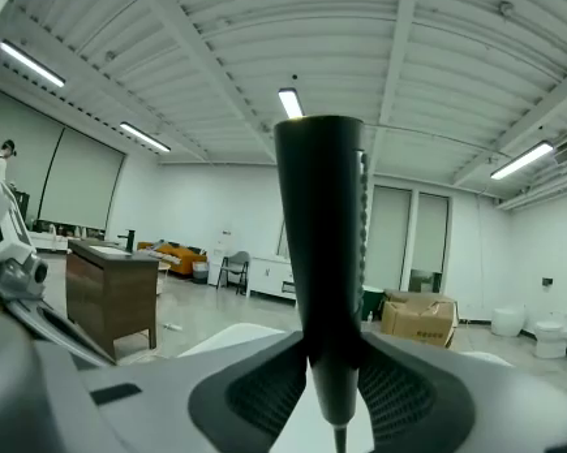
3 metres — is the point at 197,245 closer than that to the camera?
no
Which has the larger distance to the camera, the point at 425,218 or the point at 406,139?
the point at 425,218
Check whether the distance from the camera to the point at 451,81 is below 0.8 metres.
no
